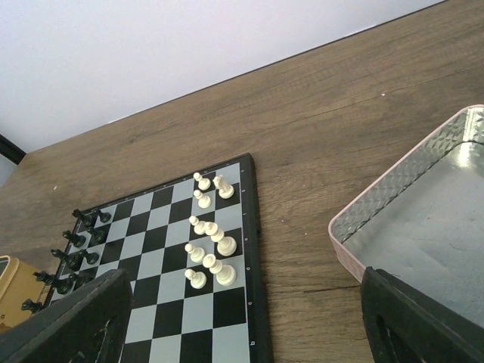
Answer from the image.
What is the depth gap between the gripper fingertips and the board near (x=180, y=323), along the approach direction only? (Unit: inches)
5 inches
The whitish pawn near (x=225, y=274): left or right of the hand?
Left
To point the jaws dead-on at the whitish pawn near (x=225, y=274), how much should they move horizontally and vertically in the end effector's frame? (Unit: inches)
Left by 1 inch; down by 5 inches
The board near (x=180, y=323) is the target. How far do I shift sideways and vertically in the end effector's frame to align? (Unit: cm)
Left by 6 centimeters; down by 16 centimeters
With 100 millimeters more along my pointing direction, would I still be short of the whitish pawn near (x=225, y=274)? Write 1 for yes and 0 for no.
1
